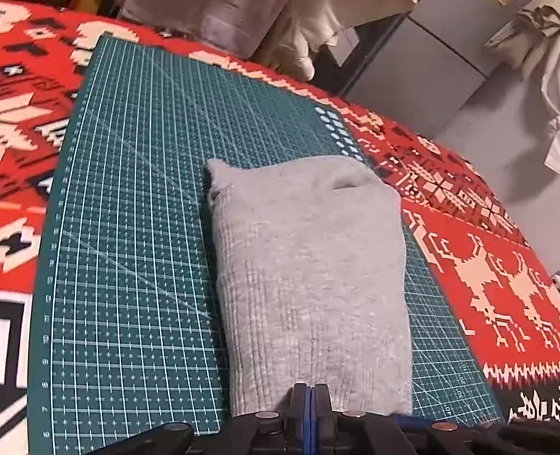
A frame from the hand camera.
Query: Checking: how far is the point at (268, 107) from the point at (118, 392)?
1: 21.8 cm 2: 32.6 cm
Result: 2
Query: Checking: how far is the point at (147, 41) from the point at (405, 89)?
1: 133.3 cm 2: 221.2 cm 3: 80.3 cm 4: 48.4 cm
Result: 1
Query: Checking: how far is the point at (546, 200) from the point at (399, 434)?
1: 72.1 cm 2: 652.5 cm 3: 313.1 cm 4: 150.2 cm
Result: 4
Query: Say which is more distant from the camera: the point at (268, 107) or the point at (118, 392).
1: the point at (268, 107) 2: the point at (118, 392)
Result: 1
Query: Looking at this photo, what's the depth of the point at (147, 41)?
1: 64.8 cm 2: 24.9 cm 3: 40.2 cm
Result: 3
Query: Of the point at (11, 347) and the point at (405, 89), which one is farther from the camera?
1: the point at (11, 347) 2: the point at (405, 89)
Result: 2
Query: Tell me the depth offset from the point at (399, 434) to the point at (546, 200).
1: 118.3 cm 2: 12.2 cm 3: 55.4 cm 4: 26.0 cm
Result: 1
